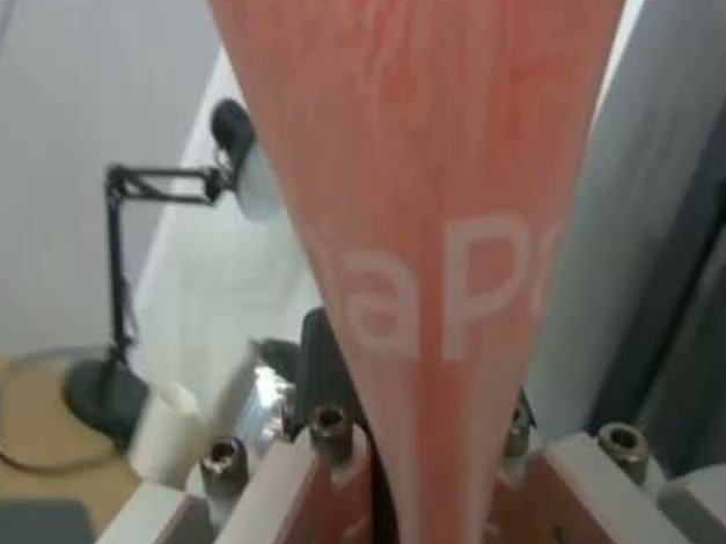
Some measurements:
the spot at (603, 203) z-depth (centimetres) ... 70
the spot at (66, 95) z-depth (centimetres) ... 117
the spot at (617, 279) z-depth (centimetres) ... 77
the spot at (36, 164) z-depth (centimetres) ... 118
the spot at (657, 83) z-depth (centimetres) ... 69
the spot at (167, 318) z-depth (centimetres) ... 122
